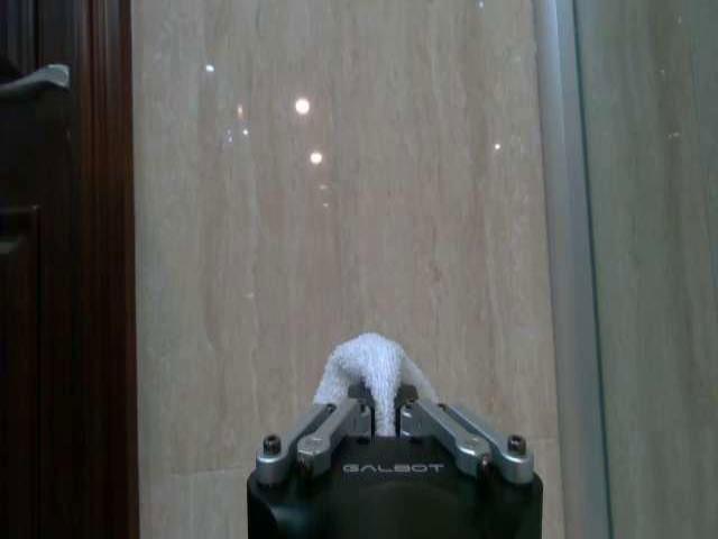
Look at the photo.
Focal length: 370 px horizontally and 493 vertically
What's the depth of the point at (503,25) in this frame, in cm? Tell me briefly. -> Roughly 46.0 cm.
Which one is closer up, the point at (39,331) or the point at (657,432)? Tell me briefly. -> the point at (657,432)
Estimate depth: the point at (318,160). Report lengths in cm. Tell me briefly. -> About 43.9 cm.
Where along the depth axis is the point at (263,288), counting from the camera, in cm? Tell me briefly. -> Depth: 42.8 cm.
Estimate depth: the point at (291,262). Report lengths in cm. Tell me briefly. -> Around 43.2 cm.
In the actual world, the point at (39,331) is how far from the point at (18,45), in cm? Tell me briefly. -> 31.2 cm or so.
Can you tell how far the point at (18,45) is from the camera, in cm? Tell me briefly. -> The depth is 52.3 cm.
